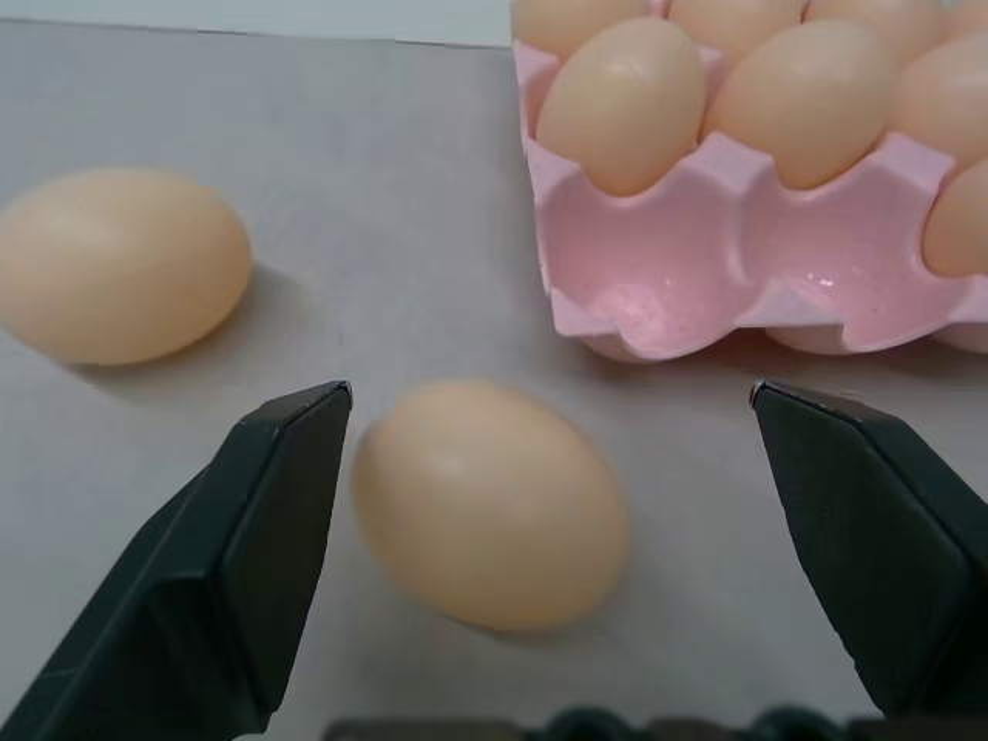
In this image, is the egg @ (491, 510) narrower than 100mm?

Yes.

Say the depth of the egg @ (491, 510).

Approx. 89mm.

